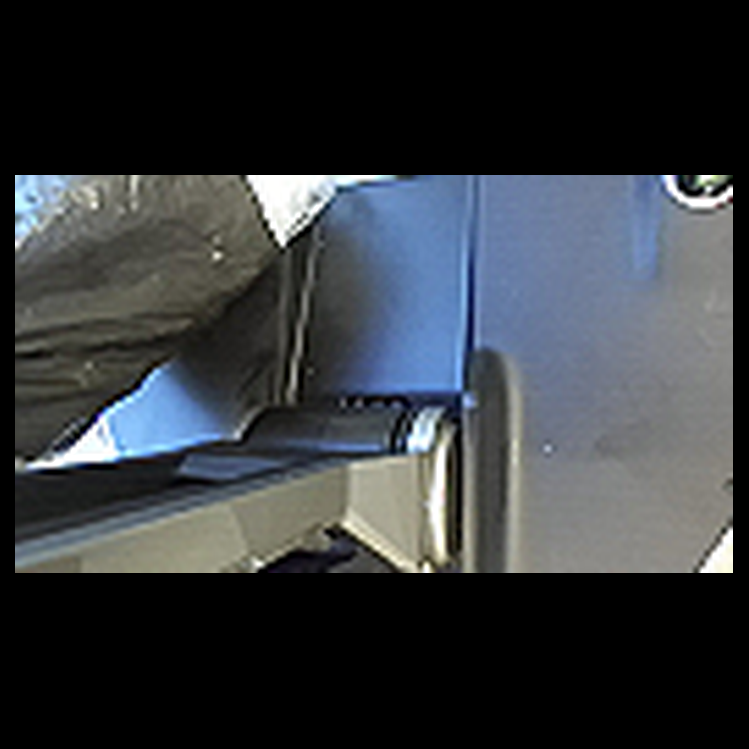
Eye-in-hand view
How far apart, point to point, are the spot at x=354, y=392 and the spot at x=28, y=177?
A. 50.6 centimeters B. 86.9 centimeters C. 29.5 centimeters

C

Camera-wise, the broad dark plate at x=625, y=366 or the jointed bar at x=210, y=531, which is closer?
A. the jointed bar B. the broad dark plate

A

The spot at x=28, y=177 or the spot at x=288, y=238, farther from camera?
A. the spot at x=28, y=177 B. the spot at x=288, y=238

B

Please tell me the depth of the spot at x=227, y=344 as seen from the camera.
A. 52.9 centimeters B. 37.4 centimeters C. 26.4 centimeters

A

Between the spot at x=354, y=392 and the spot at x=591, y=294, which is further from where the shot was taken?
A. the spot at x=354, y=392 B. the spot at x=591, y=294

A

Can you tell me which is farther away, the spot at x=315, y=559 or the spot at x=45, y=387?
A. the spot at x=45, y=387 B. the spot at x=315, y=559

A

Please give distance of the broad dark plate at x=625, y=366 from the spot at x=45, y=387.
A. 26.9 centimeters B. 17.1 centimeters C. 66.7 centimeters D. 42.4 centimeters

D

